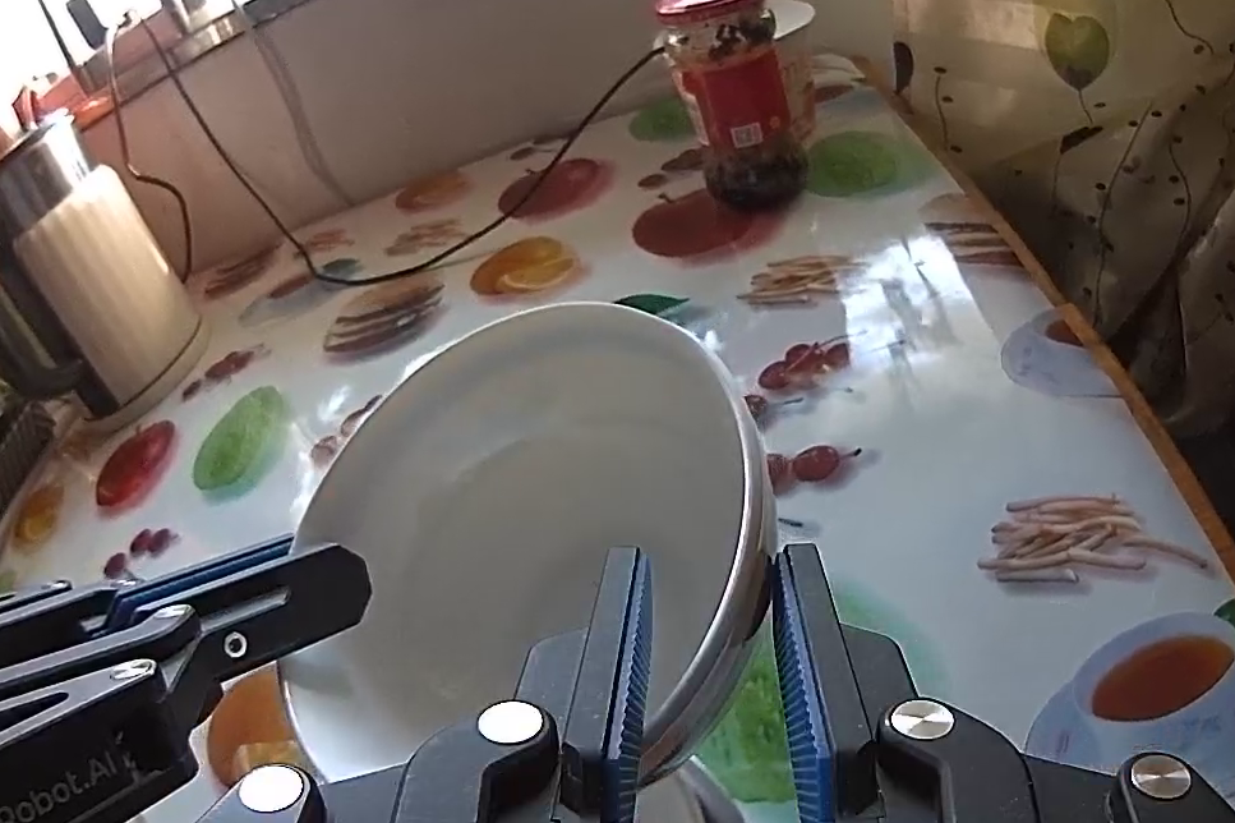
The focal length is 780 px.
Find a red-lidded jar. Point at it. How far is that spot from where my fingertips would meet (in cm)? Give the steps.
Where the fingertips would meet: pixel (707, 577), depth ≈ 12.9 cm
Red-lidded jar: pixel (734, 82), depth ≈ 42.6 cm
Forward = object depth − fingertip depth = 42.6 − 12.9 = 29.7 cm
Right of the fingertips ≈ 1.8 cm
Down from the fingertips ≈ -19.5 cm
Straight-line distance = √(forward² + right² + down²) = √(29.7² + 1.8² + (-19.5)²) = 35.6 cm
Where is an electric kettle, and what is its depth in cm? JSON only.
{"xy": [81, 307], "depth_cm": 45.0}
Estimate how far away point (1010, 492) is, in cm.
27.6
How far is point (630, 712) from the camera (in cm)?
8.5
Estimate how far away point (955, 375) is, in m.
0.327
